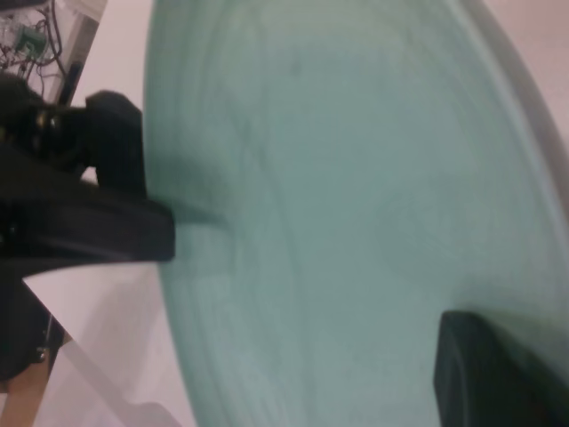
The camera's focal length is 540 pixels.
1. What is the distance between the camera and the surface at 145,339?
Options: 20.3in | 13.5in
20.3in
2. The surface at 156,406 is how far from the camera?
Options: 5.2in | 9.9in | 19.0in | 36.2in
19.0in
3. What's the depth to the surface at 486,391?
Options: 3.6in | 16.5in | 7.7in | 1.7in
3.6in
